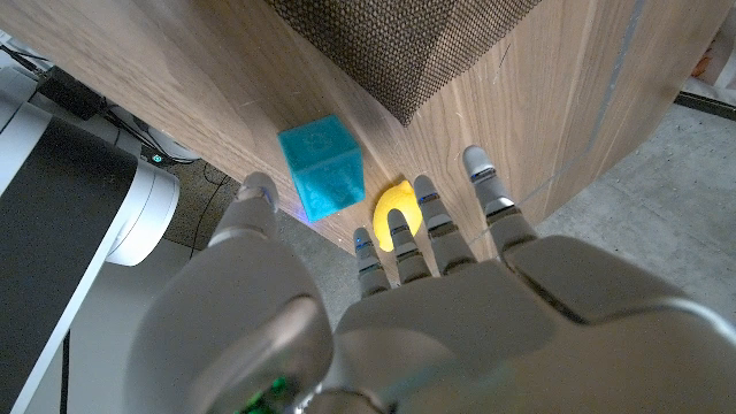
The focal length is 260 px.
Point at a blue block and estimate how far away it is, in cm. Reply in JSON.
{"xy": [320, 148], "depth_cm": 20.2}
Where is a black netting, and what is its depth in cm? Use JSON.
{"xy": [403, 44], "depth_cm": 21.5}
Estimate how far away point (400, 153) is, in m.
0.300
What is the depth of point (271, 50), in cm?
17.7
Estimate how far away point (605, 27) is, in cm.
32.2
